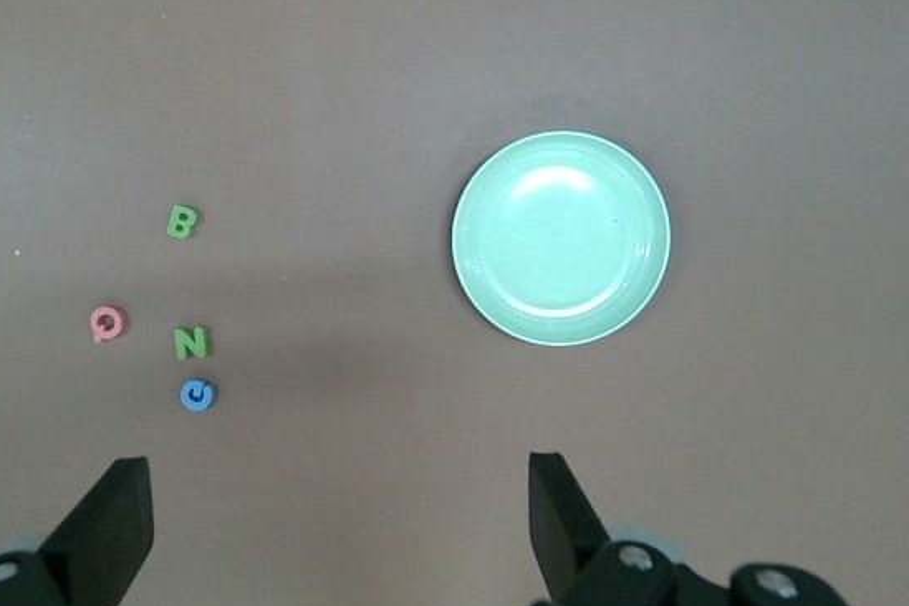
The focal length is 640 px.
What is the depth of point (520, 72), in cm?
59.9
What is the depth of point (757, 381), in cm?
60.6
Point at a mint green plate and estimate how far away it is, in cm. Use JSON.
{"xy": [562, 222], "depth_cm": 60.6}
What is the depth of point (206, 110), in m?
0.62
